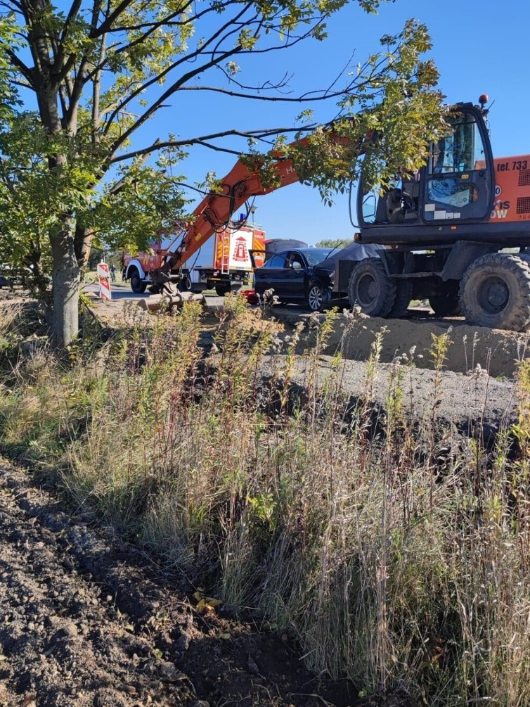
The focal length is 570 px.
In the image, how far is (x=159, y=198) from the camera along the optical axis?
6.80 metres

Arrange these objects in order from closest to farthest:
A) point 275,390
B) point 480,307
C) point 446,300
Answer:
point 275,390 < point 480,307 < point 446,300

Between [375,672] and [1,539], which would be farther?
[1,539]

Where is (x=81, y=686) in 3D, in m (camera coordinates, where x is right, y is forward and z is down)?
(-0.70, 2.23, 1.27)

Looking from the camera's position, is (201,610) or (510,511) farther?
(510,511)

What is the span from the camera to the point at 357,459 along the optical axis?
10.5 feet

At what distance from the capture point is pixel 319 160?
589 cm

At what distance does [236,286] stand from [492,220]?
45.5 ft

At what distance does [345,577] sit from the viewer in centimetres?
253

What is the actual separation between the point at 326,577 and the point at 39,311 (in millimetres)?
7471

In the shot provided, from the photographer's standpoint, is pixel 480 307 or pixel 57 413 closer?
pixel 57 413

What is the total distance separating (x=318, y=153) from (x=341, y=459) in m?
3.84

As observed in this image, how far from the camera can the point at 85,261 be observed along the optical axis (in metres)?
7.29

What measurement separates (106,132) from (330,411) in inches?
203

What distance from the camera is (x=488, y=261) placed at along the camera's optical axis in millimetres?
9543

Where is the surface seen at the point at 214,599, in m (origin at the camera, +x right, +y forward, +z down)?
(-0.25, 2.87, 1.22)

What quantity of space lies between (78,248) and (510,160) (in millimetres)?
7175

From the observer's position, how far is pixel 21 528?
3.44 m

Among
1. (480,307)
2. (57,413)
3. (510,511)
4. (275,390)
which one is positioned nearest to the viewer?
(510,511)

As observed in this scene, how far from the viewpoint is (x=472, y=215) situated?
385 inches

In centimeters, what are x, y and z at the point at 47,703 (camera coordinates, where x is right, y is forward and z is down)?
(-80, 215, 129)

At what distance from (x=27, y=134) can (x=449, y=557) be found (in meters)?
5.03

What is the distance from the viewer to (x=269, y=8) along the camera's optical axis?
5.81 meters
